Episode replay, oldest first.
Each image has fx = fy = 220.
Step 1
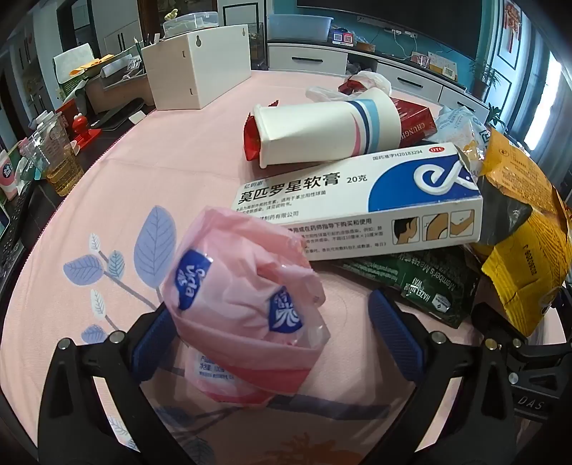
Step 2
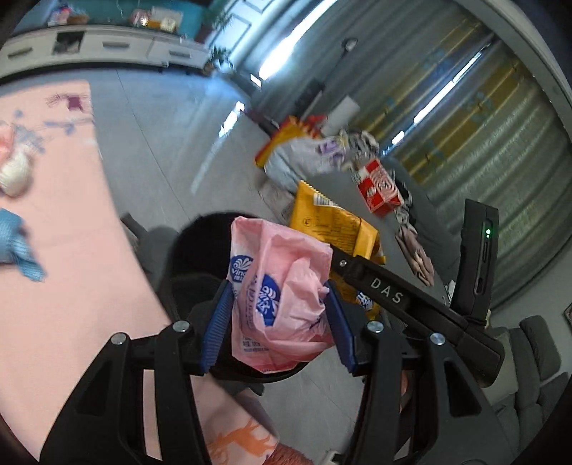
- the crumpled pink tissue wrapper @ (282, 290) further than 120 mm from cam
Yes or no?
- No.
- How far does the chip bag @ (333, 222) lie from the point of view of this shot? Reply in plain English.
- Somewhere near 191 mm.
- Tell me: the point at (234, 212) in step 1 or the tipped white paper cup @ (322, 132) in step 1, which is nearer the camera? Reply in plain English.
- The point at (234, 212) in step 1 is closer.
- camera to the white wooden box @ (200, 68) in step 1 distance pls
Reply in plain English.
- The white wooden box @ (200, 68) in step 1 sits about 223 mm away.
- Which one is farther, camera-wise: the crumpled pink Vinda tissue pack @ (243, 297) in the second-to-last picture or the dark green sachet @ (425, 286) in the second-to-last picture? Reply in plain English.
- It would be the dark green sachet.
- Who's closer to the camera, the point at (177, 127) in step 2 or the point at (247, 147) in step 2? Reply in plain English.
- Looks like the point at (177, 127) in step 2.
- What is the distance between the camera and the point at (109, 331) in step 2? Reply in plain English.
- Roughly 129 mm from the viewpoint.
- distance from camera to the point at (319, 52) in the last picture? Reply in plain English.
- The camera is 1494 mm from the point at (319, 52) in the last picture.
